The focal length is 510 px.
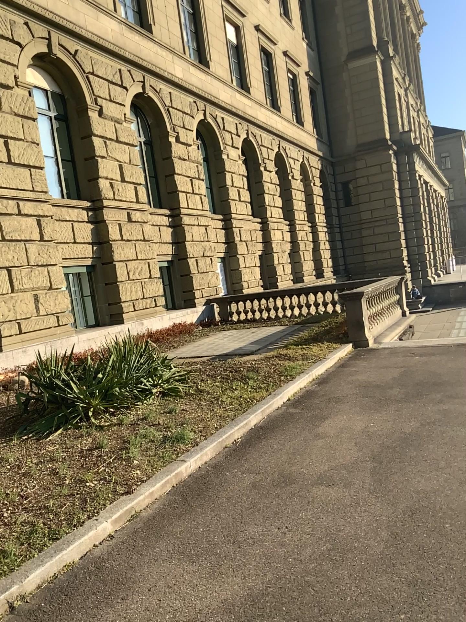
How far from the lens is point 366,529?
9.89 ft

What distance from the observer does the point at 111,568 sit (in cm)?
291

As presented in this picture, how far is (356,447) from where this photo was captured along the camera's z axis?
4379 millimetres

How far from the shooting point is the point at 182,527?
3.32 metres

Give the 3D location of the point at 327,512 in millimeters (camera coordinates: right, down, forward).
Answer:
(612, 1331, 3291)

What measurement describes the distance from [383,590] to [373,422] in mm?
2551

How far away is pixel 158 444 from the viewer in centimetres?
471

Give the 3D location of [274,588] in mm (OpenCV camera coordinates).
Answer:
(210, 1408, 2557)

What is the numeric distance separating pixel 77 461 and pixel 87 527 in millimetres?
1104

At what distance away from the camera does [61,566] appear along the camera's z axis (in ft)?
9.73

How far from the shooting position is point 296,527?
10.3 feet

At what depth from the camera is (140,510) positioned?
3611mm

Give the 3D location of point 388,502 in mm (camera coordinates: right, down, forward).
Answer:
(1007, 1277, 3312)

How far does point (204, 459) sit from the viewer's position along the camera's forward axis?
447 cm
